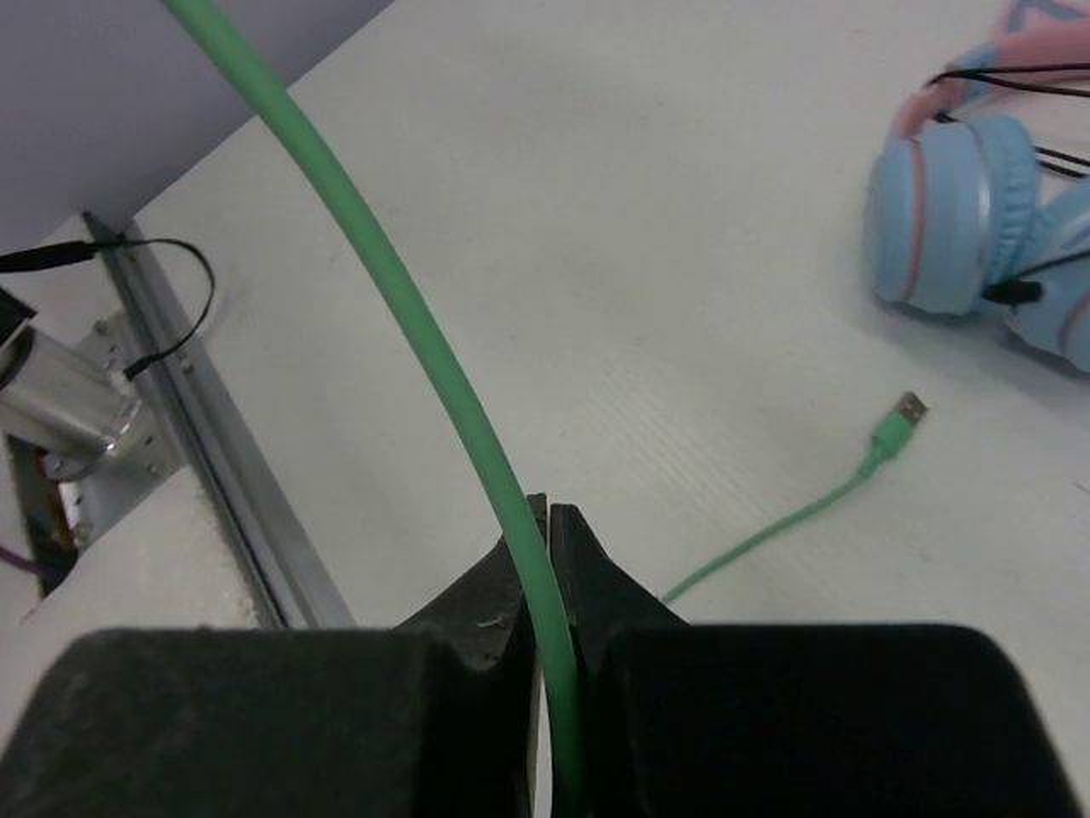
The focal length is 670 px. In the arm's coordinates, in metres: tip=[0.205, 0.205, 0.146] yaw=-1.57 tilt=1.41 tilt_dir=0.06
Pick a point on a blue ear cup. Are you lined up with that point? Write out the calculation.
Blue ear cup: pixel (951, 196)
Spot straight below the gripper: (676, 661)
Offset right in the image ≈ 0.136 m
Offset up in the image ≈ 0.144 m
Image right, in the arm's axes = (cos(yaw), sin(yaw)) = (cos(-1.57), sin(-1.57)) = (0.001, -1.000)
Image up, in the arm's axes = (-sin(yaw), cos(yaw)) = (1.000, 0.001)
Move = offset right * image right + offset up * image up = 0.136 * (0.001, -1.000) + 0.144 * (1.000, 0.001) = (0.144, -0.136) m
New position = tip + move = (0.205, 0.205) + (0.144, -0.136) = (0.349, 0.069) m
Length of the move = sqrt(0.144^2 + (-0.136)^2) = 0.198 m
Lined up (within 0.02 m)? 0.198 >= 0.02, so no
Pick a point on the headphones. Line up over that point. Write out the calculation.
Headphones: pixel (959, 234)
Spot straight below the gripper: (676, 661)
Offset right in the image ≈ 0.137 m
Offset up in the image ≈ 0.131 m
Image right, in the arm's axes = (cos(yaw), sin(yaw)) = (cos(-1.57), sin(-1.57)) = (0.001, -1.000)
Image up, in the arm's axes = (-sin(yaw), cos(yaw)) = (1.000, 0.001)
Move = offset right * image right + offset up * image up = 0.137 * (0.001, -1.000) + 0.131 * (1.000, 0.001) = (0.131, -0.137) m
New position = tip + move = (0.205, 0.205) + (0.131, -0.137) = (0.336, 0.068) m
Length of the move = sqrt(0.131^2 + (-0.137)^2) = 0.190 m
Already lined up (within 0.02 m)? 0.190 >= 0.02, so no
